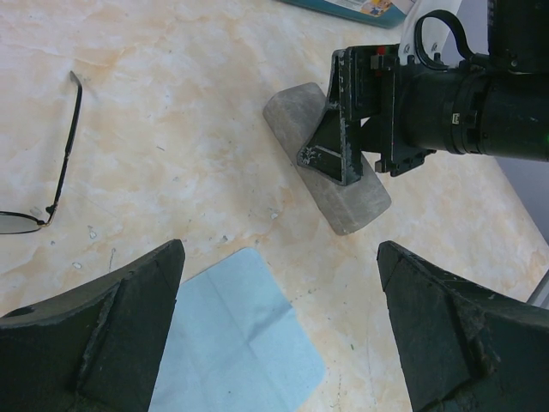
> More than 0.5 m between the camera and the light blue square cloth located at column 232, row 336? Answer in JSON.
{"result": false}
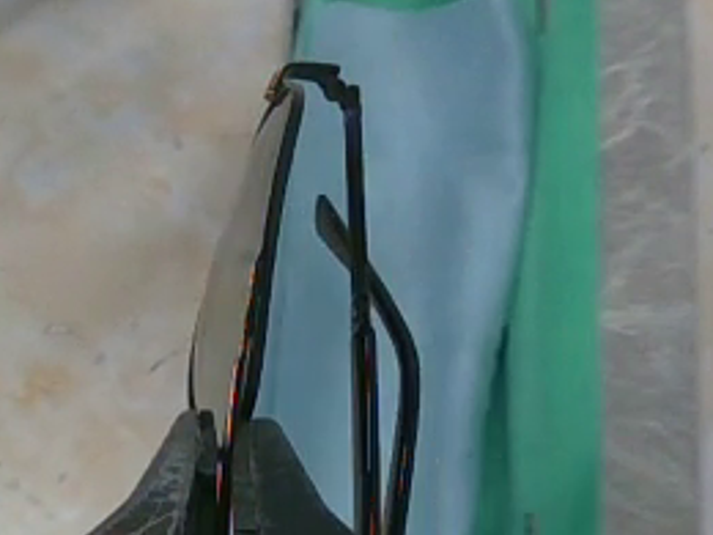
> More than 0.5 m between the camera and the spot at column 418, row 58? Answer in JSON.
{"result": false}
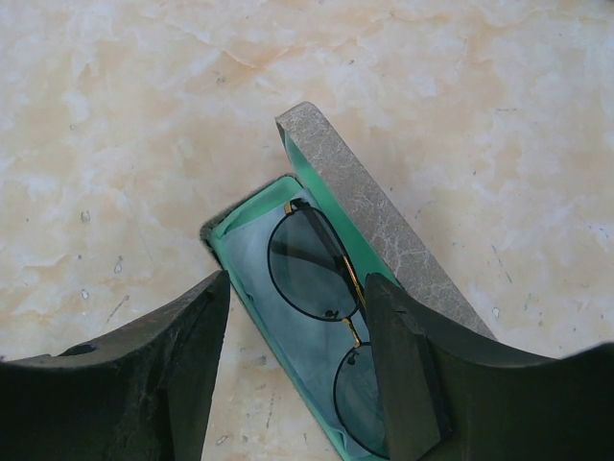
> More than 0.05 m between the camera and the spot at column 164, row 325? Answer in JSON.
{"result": true}
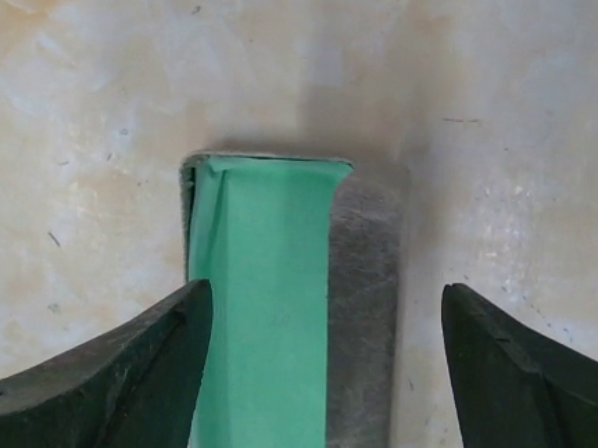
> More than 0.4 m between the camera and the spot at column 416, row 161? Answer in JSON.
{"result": false}
